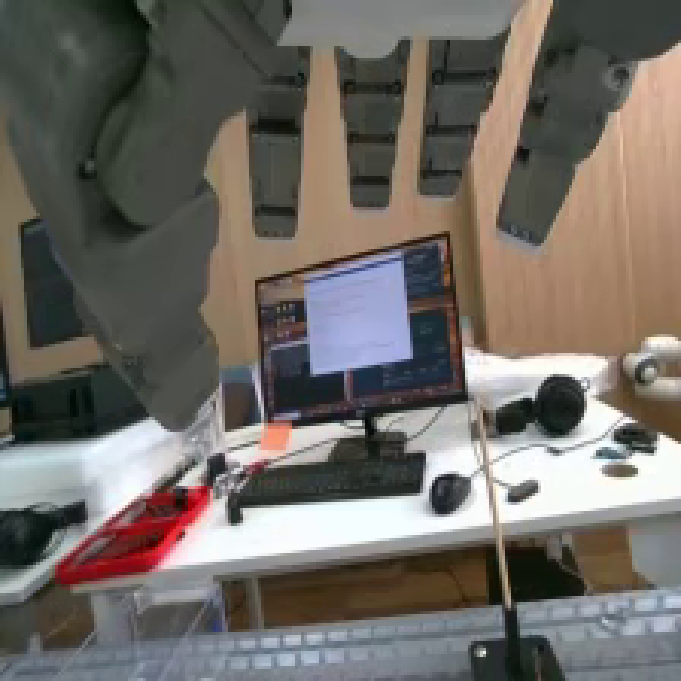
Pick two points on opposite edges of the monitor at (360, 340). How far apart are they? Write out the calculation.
Physical span ≈ 52.9 cm
Endpoints: (262, 352), (458, 329)
Apparent span = √((458 − 262)² + (352 − 329)²) = 197 px
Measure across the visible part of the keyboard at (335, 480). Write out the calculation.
Physical span ≈ 43.0 cm
Endpoints: (240, 489), (422, 473)
Apparent span = √((422 − 240)² + (489 − 473)²) = 183 px
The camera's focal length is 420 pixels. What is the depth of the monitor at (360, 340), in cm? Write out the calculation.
Depth = focal length × physical span / apparent span = 420 × 52.9 / 197 = 112.8 cm
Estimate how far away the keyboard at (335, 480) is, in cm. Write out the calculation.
Depth = focal length × physical span / apparent span = 420 × 43.0 / 183 = 98.7 cm
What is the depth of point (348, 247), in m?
2.81
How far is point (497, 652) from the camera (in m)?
0.36
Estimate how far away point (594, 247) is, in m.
2.46
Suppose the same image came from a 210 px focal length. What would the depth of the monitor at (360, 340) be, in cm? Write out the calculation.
Depth = focal length × physical span / apparent span = 210 × 52.9 / 197 = 56.4 cm
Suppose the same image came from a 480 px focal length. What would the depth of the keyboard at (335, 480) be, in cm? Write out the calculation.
Depth = focal length × physical span / apparent span = 480 × 43.0 / 183 = 112.8 cm
